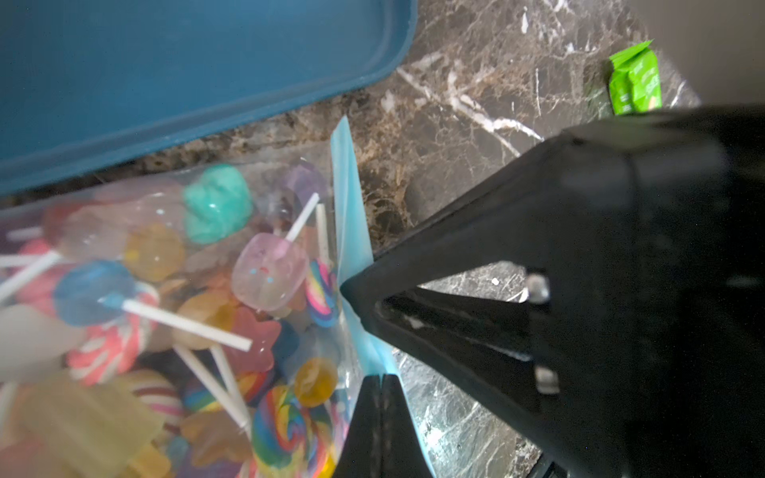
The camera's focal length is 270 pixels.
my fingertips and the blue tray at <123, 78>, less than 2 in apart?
No
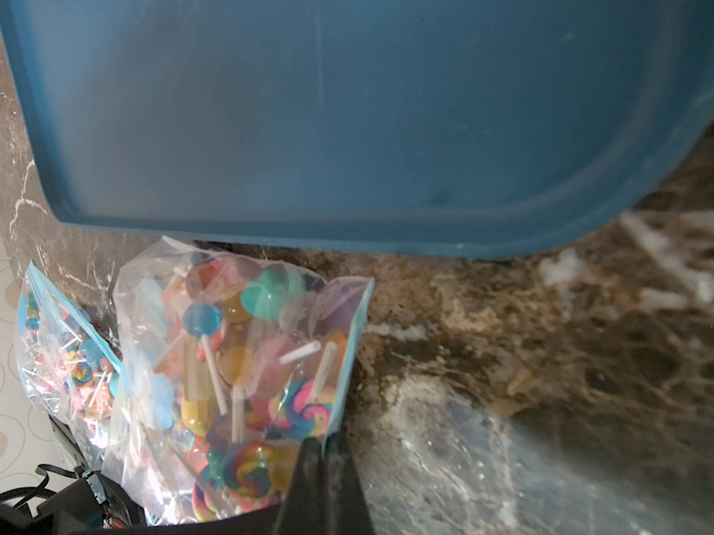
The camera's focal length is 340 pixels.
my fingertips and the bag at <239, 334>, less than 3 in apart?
Yes
